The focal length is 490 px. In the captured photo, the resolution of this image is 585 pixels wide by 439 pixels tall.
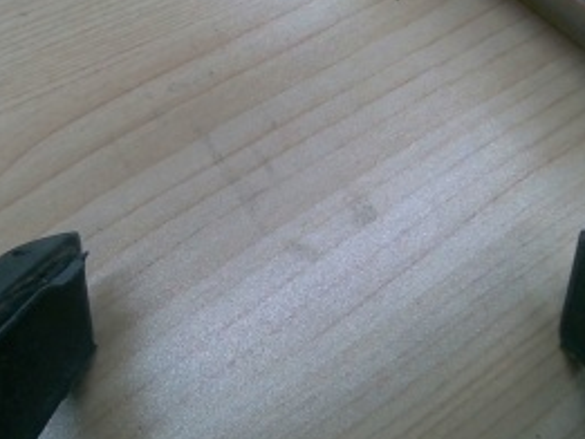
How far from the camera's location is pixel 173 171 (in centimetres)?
11.3

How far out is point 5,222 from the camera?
0.11 metres

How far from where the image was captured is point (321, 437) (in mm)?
89

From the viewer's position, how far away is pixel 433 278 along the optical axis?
10.3 cm

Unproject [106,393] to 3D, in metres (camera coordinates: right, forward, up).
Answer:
(-0.036, 0.092, -0.034)

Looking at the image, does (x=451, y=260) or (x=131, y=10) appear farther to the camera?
(x=131, y=10)

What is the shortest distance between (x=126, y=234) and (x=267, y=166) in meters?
0.04

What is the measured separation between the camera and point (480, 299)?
0.10 m

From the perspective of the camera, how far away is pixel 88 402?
3.59 inches

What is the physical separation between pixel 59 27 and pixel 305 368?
4.41 inches

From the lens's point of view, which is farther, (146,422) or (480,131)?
(480,131)

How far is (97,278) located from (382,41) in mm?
94

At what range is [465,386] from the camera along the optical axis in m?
0.09

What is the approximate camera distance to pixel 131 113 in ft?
0.39

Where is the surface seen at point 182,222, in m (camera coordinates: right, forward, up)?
(-0.024, 0.107, -0.001)

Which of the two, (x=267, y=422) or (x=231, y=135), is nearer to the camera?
(x=267, y=422)

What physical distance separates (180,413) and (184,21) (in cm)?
10.1

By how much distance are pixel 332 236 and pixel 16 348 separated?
0.211 ft

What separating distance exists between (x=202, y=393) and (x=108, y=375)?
0.02m

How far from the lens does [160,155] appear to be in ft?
0.38

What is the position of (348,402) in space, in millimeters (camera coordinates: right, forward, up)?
(11, 92, -35)
